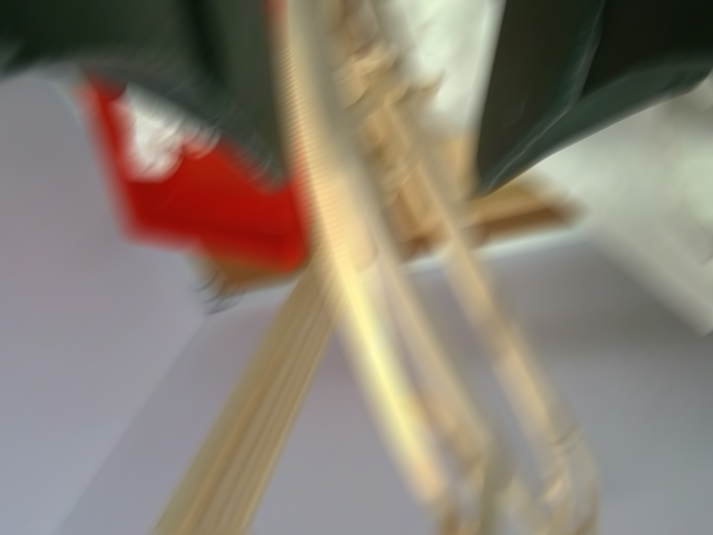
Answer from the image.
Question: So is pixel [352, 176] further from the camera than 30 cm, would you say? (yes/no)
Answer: no

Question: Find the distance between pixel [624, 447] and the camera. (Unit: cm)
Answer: 43.9 cm

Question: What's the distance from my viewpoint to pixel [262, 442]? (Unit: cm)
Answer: 29.3 cm

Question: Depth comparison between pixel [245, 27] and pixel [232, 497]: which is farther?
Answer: pixel [232, 497]

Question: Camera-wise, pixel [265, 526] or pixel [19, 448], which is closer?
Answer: pixel [265, 526]

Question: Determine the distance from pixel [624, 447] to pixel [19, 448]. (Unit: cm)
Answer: 71.3 cm

